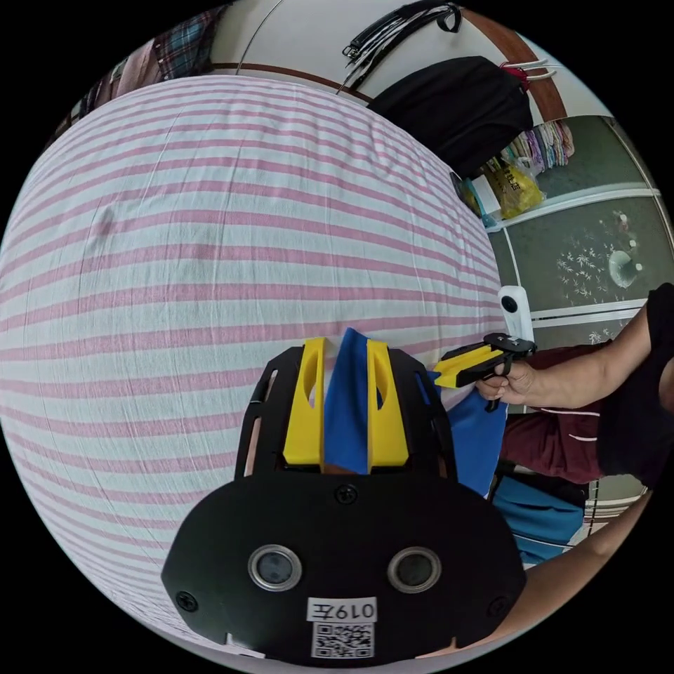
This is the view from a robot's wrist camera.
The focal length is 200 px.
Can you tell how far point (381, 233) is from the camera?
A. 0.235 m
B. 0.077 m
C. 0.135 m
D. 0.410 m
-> A
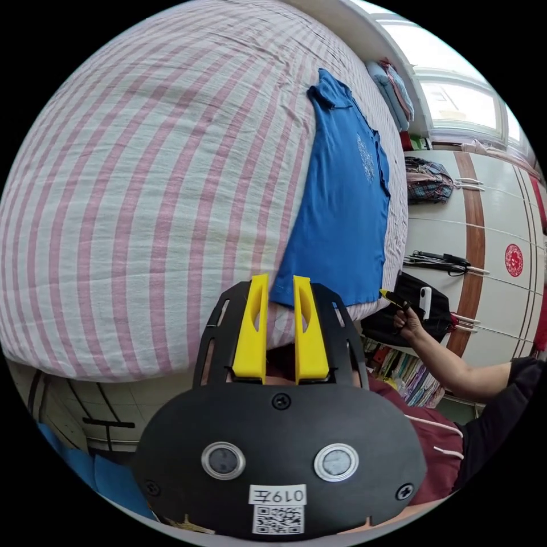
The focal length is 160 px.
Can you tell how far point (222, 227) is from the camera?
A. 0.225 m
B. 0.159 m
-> B
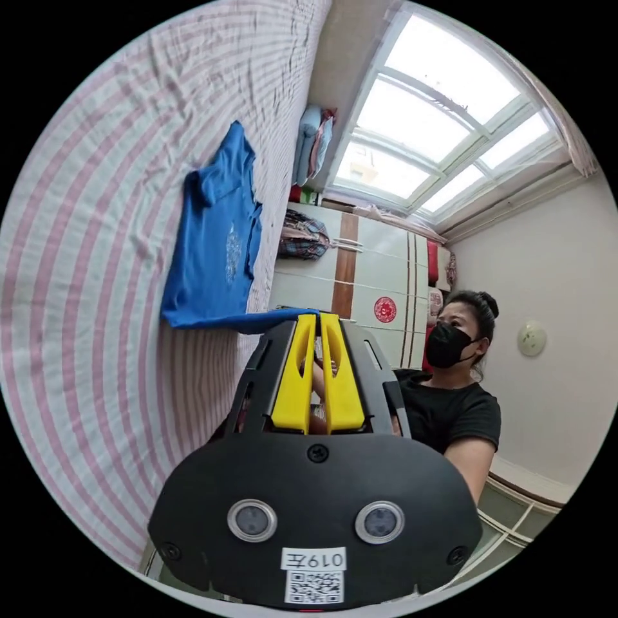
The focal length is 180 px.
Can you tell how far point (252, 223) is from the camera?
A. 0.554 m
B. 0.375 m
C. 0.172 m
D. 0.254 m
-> A
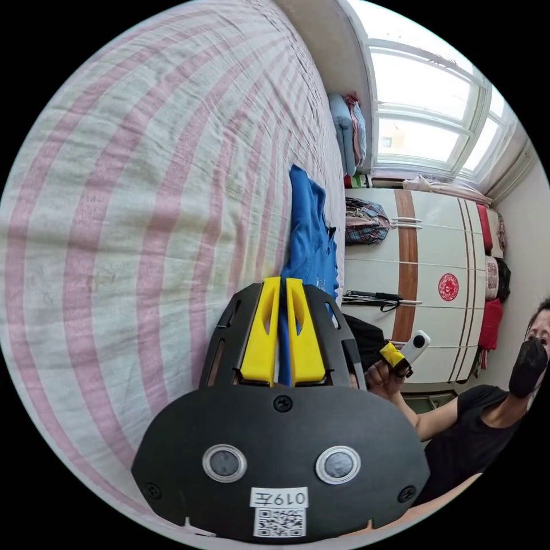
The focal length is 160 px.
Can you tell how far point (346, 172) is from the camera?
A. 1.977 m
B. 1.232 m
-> B
